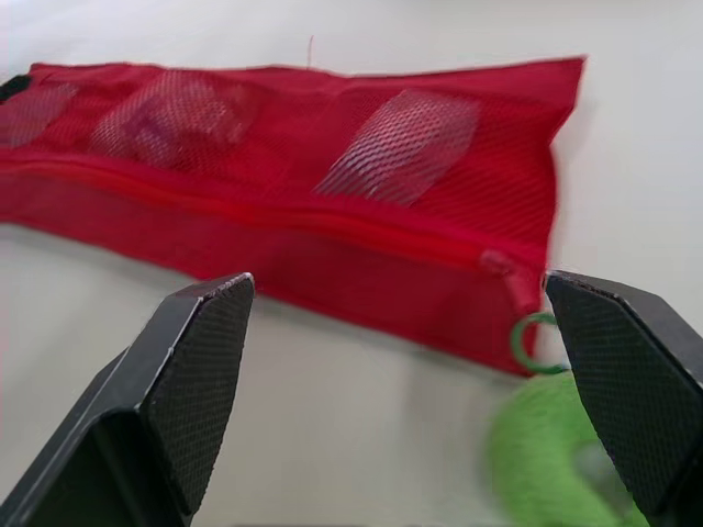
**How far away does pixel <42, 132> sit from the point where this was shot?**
Roughly 0.270 m.

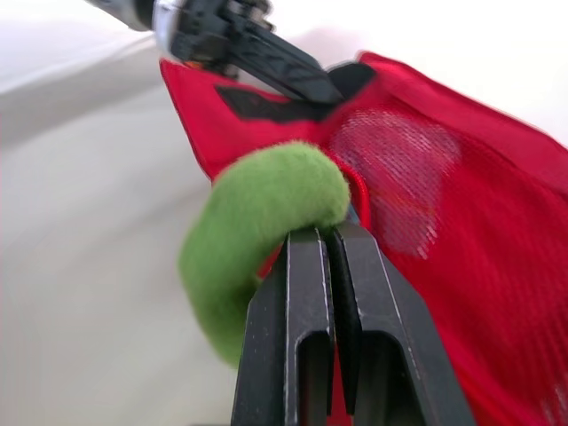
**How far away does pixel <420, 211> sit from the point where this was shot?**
Roughly 0.139 m.

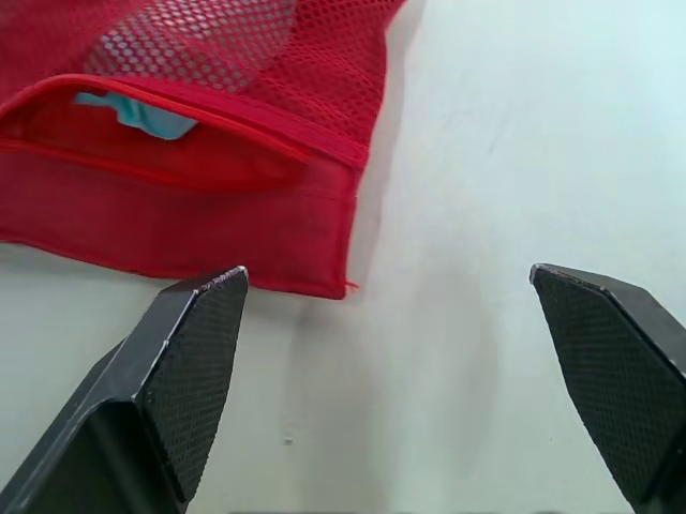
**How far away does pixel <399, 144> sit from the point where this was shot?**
Roughly 0.155 m.

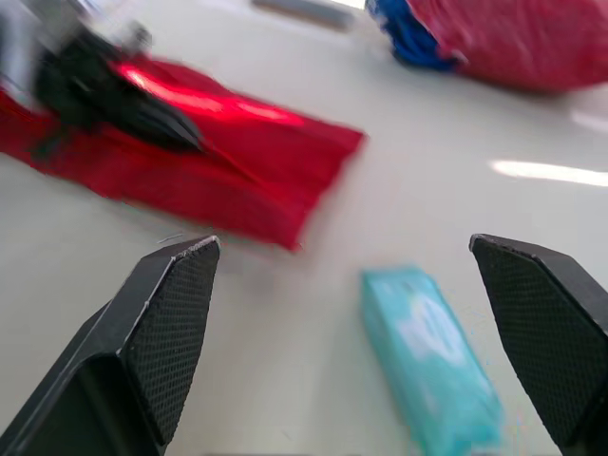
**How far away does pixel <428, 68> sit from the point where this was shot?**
Roughly 0.473 m.

